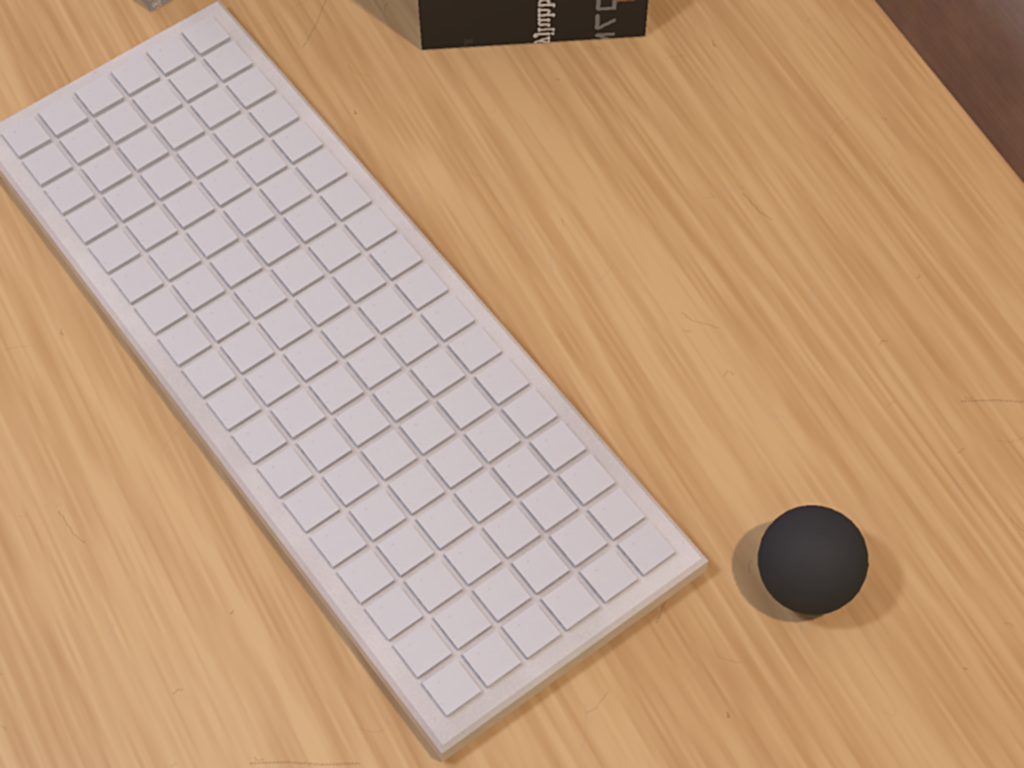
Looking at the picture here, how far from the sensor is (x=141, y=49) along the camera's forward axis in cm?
86.2

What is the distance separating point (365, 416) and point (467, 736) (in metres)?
0.14

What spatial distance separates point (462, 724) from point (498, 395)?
0.14m

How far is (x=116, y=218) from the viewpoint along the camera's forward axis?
2.681 ft

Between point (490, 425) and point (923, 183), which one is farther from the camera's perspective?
point (923, 183)

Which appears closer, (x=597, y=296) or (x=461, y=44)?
(x=597, y=296)

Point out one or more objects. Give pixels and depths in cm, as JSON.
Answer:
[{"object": "keyboard", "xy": [343, 376], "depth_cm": 77.5}]

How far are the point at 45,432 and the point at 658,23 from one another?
1.121 feet

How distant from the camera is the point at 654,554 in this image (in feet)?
2.41

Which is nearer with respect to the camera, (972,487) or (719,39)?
(972,487)

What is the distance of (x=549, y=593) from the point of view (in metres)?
0.73

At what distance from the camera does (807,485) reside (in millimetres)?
768

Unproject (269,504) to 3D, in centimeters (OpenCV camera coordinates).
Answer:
(-9.7, 4.8, 75.1)

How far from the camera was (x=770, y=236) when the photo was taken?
2.713 feet

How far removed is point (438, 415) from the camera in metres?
0.77

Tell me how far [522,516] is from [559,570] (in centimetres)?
2.7

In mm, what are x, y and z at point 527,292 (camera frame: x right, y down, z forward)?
(7, -40, 814)

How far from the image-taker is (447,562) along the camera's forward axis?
0.74 meters
